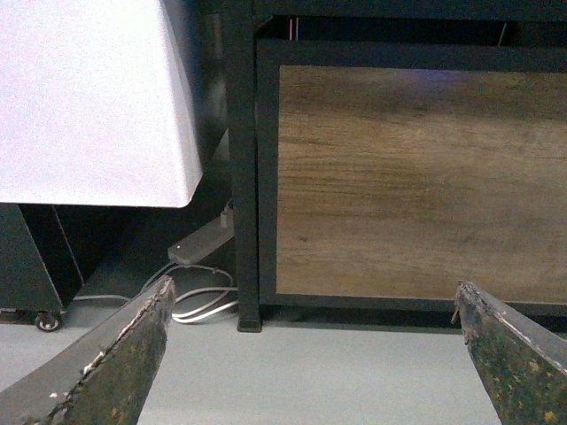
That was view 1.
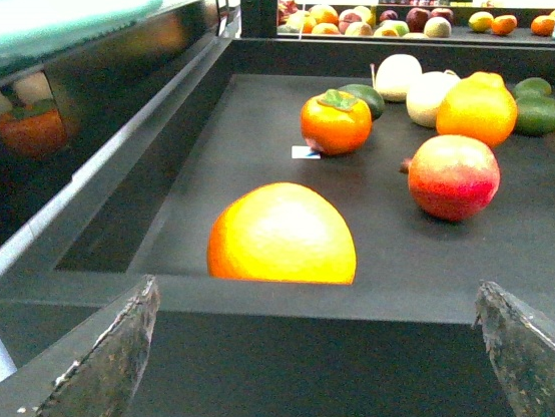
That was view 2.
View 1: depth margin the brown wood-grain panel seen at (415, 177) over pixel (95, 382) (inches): 17.2
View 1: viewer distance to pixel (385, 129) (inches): 18.4
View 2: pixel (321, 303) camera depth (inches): 7.1
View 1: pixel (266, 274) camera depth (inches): 24.8
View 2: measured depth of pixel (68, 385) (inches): 2.6
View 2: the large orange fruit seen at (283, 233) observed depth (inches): 8.7
